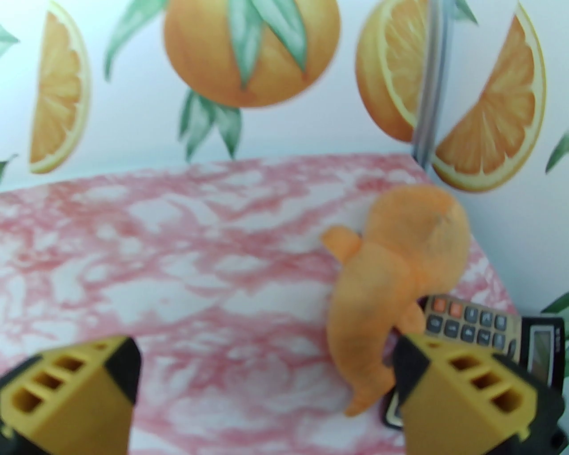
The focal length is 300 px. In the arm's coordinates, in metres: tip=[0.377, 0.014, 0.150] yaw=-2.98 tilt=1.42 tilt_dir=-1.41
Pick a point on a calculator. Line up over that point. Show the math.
Calculator: at (482, 329)
Spot straight below the gripper: (275, 435)
Offset right in the picture: about 0.198 m
Offset up in the picture: about 0.056 m
Picture right, in the arm's axes = (cos(yaw), sin(yaw)) = (cos(-2.98), sin(-2.98)) = (-0.987, -0.161)
Picture up, in the arm's axes = (-sin(yaw), cos(yaw)) = (0.161, -0.987)
Move = offset right * picture right + offset up * picture up = 0.198 * (-0.987, -0.161) + 0.056 * (0.161, -0.987) = (-0.186, -0.087) m
Goal = tip + move = (0.377, 0.014) + (-0.186, -0.087) = (0.191, -0.073) m
Length of the move = sqrt((-0.186)^2 + (-0.087)^2) = 0.205 m
Lined up before moving (within 0.02 m)? 0.205 >= 0.02, so no
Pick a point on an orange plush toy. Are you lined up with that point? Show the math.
Orange plush toy: at (410, 253)
Spot straight below the gripper: (275, 435)
Offset right in the picture: about 0.113 m
Offset up in the picture: about 0.114 m
Picture right, in the arm's axes = (cos(yaw), sin(yaw)) = (cos(-2.98), sin(-2.98)) = (-0.987, -0.161)
Picture up, in the arm's axes = (-sin(yaw), cos(yaw)) = (0.161, -0.987)
Move = offset right * picture right + offset up * picture up = 0.113 * (-0.987, -0.161) + 0.114 * (0.161, -0.987) = (-0.093, -0.131) m
Goal = tip + move = (0.377, 0.014) + (-0.093, -0.131) = (0.284, -0.117) m
Length of the move = sqrt((-0.093)^2 + (-0.131)^2) = 0.161 m
Lined up (within 0.02 m)? 0.161 >= 0.02, so no
